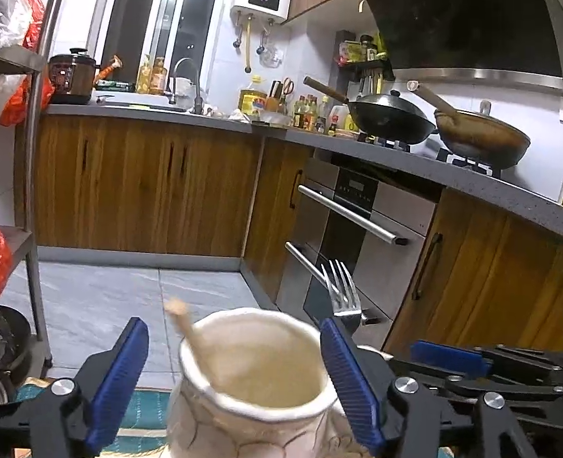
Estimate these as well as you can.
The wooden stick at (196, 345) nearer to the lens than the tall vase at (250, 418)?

no

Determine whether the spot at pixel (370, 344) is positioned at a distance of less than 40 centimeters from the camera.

no

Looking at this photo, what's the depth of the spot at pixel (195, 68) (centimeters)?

181.7 centimeters

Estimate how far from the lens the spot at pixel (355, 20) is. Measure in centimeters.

147.7 centimeters

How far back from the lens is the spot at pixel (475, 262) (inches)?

20.7 inches

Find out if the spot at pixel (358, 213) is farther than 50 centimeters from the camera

yes

